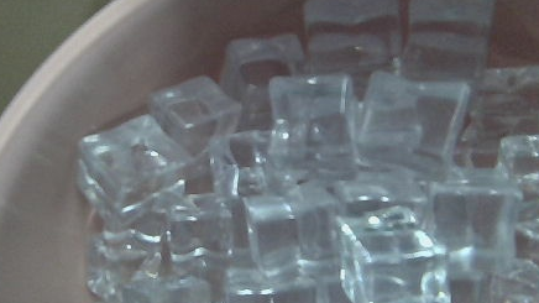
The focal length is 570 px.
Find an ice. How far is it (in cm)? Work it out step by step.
Position in the image: (254, 59)
Edges: (260, 37), (265, 128)
Size in pixels = √((265 - 260)² + (128 - 37)²) = 91 px
Actual size ≈ 2.6 cm
Distance from the camera = focal length × actual size / size in pixels = 570 × 2.6 / 91 = 16.3 cm
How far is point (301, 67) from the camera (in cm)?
15.4
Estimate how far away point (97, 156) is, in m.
0.158
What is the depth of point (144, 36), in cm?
12.6
